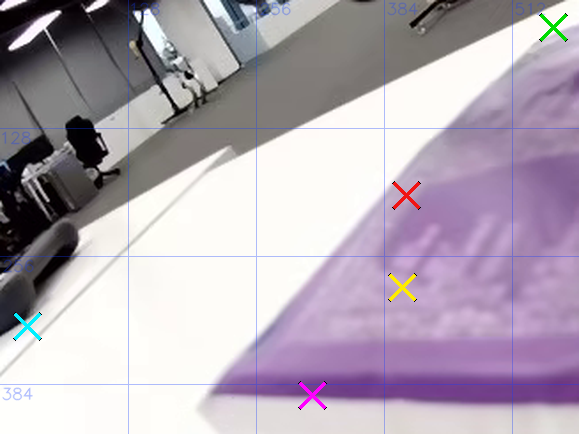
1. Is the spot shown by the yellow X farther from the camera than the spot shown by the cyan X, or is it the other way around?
Of the pair the spot shown by the yellow X and the spot shown by the cyan X, the one farther out is the spot shown by the cyan X.
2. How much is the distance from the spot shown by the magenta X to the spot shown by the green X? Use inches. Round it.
In the real scene, the spot shown by the magenta X and the spot shown by the green X are separated by 18 inches, point to point.
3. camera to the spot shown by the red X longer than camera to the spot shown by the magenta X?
yes
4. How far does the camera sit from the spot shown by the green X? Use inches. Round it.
From the lens, the spot shown by the green X is about 19 inches away.
